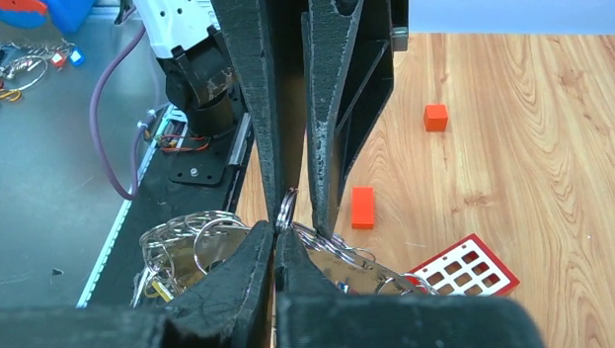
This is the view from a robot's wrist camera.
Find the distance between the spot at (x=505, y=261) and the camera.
That's 45.4 cm.
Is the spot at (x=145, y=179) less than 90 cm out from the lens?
yes
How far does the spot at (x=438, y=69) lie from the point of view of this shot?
Its depth is about 64.4 cm.
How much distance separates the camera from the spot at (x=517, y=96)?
Roughly 59.9 cm from the viewpoint.
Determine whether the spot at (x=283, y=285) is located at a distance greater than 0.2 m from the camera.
no
